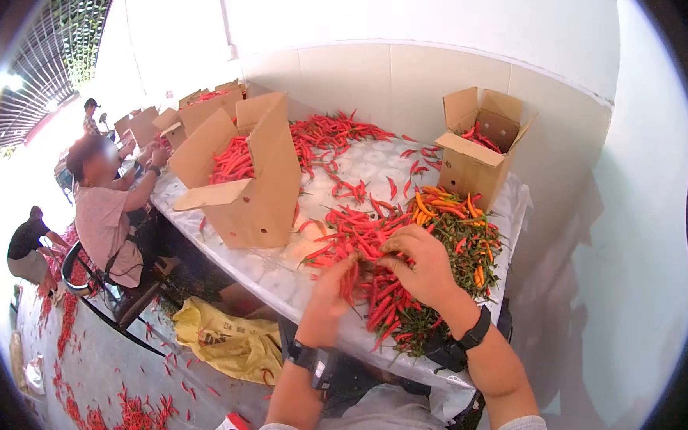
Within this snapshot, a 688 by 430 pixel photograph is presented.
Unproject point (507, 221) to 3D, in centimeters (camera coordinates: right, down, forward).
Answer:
(41.4, 1.5, 50.5)

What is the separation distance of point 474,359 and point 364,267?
228 millimetres

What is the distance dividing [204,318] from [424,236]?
0.945 metres

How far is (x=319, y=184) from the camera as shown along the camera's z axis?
669 millimetres

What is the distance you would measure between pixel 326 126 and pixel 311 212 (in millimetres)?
457

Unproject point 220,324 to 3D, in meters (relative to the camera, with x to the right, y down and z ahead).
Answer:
(-0.504, 0.445, 0.807)

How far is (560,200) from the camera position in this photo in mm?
671

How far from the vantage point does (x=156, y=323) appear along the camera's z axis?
1006 millimetres

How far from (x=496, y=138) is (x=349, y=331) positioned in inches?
26.88

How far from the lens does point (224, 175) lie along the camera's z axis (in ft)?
1.402

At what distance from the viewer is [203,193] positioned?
0.353m

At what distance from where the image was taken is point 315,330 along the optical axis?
0.340 metres

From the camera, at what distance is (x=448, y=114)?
0.471m

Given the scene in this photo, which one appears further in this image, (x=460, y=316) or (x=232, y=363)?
(x=232, y=363)

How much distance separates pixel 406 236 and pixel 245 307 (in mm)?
926

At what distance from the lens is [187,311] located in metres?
0.810

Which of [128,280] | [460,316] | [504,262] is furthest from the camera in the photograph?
[128,280]

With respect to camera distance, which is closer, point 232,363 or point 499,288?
point 499,288

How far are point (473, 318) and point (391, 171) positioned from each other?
0.491 metres

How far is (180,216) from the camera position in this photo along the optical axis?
2.056 ft

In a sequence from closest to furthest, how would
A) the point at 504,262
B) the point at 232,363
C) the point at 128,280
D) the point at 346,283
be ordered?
1. the point at 346,283
2. the point at 504,262
3. the point at 128,280
4. the point at 232,363

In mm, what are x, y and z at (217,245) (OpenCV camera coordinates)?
(-313, 75, 531)
